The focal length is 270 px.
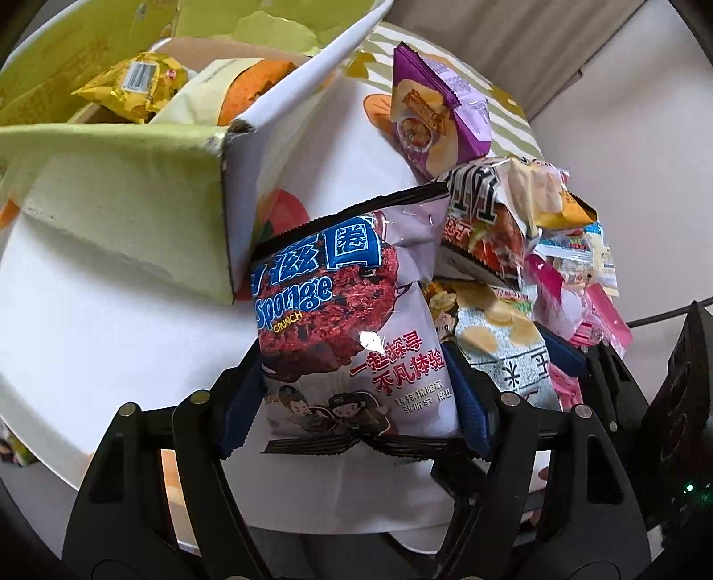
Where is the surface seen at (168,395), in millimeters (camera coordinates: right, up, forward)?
(-112, -75, 123)

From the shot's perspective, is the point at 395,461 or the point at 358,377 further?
the point at 395,461

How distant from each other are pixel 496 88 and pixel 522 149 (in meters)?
0.44

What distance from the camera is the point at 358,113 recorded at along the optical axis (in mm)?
267

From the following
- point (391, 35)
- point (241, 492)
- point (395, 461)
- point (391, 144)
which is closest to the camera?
point (241, 492)

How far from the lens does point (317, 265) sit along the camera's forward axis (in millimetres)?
90

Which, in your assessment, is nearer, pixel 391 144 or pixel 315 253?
pixel 315 253

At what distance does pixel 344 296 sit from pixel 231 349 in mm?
107

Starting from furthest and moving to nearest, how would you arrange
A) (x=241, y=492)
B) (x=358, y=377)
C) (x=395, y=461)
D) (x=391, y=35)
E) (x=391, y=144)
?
1. (x=391, y=35)
2. (x=391, y=144)
3. (x=395, y=461)
4. (x=241, y=492)
5. (x=358, y=377)

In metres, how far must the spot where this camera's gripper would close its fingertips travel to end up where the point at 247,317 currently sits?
0.07

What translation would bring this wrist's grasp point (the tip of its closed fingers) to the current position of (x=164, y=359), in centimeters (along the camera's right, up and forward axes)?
(-11.6, -2.0, 0.0)

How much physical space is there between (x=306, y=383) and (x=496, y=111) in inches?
42.60

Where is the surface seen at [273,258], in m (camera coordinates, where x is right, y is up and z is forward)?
(-0.031, 0.005, 0.100)

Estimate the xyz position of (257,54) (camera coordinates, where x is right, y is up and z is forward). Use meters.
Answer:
(-0.114, 0.253, 0.230)

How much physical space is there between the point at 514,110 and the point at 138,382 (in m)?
1.33

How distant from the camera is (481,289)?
133 mm

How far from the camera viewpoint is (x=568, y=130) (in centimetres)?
77.5

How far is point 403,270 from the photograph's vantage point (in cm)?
8.8

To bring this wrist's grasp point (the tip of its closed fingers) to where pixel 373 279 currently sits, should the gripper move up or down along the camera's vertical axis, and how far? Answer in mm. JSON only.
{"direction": "up", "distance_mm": 32}

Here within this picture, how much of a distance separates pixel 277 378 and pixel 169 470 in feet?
0.38

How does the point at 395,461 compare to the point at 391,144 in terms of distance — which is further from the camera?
the point at 391,144

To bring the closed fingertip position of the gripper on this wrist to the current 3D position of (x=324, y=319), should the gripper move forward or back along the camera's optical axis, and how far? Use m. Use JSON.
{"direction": "back", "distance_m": 0.048}

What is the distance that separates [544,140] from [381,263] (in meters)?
1.32

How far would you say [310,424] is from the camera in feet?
0.28

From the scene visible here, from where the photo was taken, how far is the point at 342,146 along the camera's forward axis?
237 millimetres

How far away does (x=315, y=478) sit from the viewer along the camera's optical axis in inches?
5.37

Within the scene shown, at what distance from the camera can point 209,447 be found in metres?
0.05
